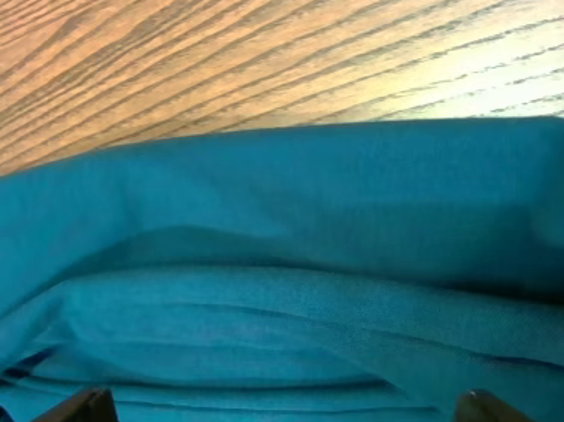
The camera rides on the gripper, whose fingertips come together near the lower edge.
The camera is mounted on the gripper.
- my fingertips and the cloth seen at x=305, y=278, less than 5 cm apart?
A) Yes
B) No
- B
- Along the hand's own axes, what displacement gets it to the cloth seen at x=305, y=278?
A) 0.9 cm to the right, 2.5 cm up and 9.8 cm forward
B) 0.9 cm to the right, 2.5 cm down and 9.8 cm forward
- B
